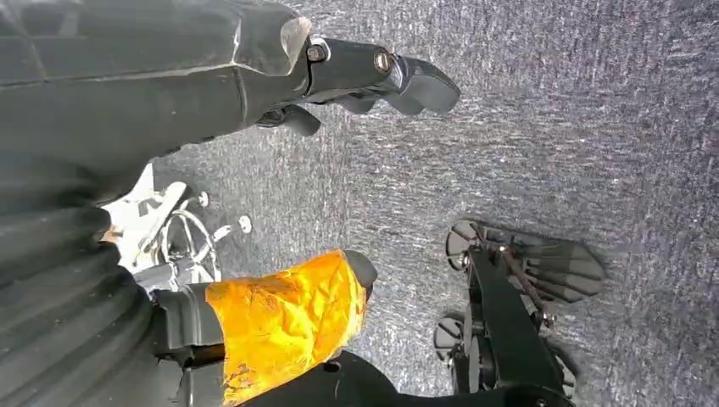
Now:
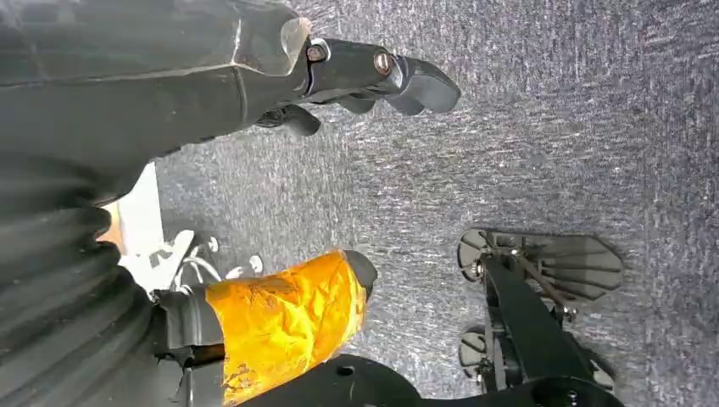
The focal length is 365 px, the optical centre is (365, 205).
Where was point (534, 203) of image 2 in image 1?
[529, 203]
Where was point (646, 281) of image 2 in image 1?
[623, 292]
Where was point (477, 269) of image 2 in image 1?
[464, 260]
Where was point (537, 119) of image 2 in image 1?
[546, 119]
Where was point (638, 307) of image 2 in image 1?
[611, 315]
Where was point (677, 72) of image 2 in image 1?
[694, 91]
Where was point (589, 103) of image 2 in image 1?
[600, 111]
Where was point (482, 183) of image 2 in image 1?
[481, 176]
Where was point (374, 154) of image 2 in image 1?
[376, 131]
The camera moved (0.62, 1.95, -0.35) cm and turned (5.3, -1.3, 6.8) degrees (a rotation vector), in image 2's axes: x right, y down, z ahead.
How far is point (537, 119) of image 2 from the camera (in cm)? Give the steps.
Match in image 1: (546, 119)
Lens distortion: small
Without the rotation = (546, 119) rotated by (-5.3, 1.3, -6.8) degrees = (543, 132)
Disparity in y = 132 - 119 = 13 px
Pixels from centre = 132 - 205 = -73 px
Depth = (focal length * move down - pixels from centre * move ahead) / disparity = (365 * 1.95 - (-73) * (-0.35)) / 13 = (711.75 - 25.55) / 13 = 686.2 / 13 = 52.8 cm
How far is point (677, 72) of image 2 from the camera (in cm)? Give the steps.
Match in image 1: (694, 91)
Lens distortion: small
Without the rotation = (694, 91) rotated by (-5.3, 1.3, -6.8) degrees = (686, 87)
Disparity in y = 87 - 72 = 15 px
Pixels from centre = 87 - 205 = -118 px
Depth = (focal length * move down - pixels from centre * move ahead) / disparity = (365 * 1.95 - (-118) * (-0.35)) / 15 = (711.75 - 41.3) / 15 = 670.45 / 15 = 44.7 cm
